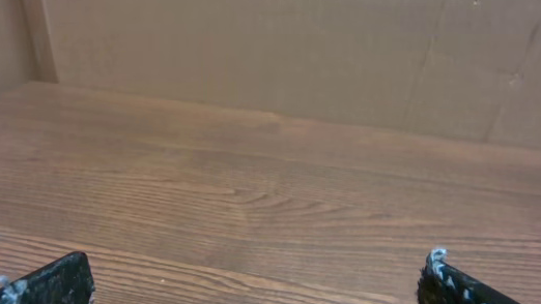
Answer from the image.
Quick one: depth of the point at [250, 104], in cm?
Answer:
Estimated at 63.0 cm.
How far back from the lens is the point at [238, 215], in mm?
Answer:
369 mm or so.
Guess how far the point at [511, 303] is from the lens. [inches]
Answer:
Roughly 2.7 in.
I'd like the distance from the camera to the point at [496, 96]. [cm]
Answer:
The depth is 57.1 cm.
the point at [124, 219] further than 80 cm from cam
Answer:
No.
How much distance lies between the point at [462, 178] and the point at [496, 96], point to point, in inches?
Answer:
About 7.4 in.
